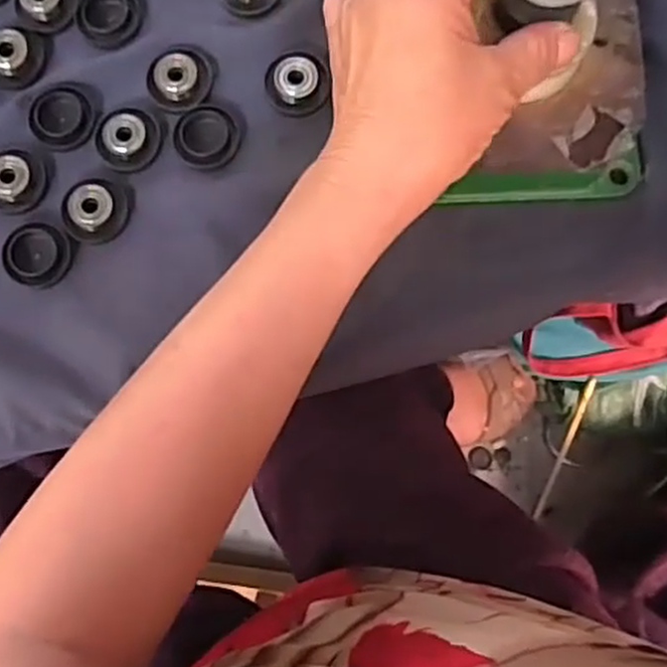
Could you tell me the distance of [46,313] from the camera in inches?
14.39

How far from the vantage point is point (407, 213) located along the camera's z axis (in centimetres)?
29.3

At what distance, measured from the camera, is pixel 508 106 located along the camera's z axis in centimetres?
30.0

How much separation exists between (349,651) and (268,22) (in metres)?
0.310

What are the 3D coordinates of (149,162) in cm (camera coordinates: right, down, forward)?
(-9.3, -8.6, 38.0)

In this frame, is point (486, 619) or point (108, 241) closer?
point (486, 619)

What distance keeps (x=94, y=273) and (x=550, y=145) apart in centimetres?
22.6

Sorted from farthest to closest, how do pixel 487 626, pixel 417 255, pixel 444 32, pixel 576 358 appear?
pixel 576 358 → pixel 417 255 → pixel 487 626 → pixel 444 32

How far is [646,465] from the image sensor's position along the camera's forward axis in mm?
824

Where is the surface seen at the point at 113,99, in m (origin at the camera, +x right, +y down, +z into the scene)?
(-0.112, -0.119, 0.385)

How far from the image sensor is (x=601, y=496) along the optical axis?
0.835 meters

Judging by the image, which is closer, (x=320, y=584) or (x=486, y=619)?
(x=486, y=619)

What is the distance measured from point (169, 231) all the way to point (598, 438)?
1.939 feet

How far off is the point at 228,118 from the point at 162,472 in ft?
0.648

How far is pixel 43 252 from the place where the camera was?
369 mm

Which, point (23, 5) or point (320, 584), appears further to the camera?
point (320, 584)

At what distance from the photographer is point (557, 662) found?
28.7 centimetres

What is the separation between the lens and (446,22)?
0.928ft

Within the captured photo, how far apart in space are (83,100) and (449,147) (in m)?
0.200

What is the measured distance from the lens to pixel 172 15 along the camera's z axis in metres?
0.397

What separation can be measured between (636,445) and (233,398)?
2.168ft

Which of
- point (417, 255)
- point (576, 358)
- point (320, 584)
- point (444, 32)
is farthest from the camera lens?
point (576, 358)

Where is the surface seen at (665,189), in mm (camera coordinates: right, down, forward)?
(158, -69, 371)
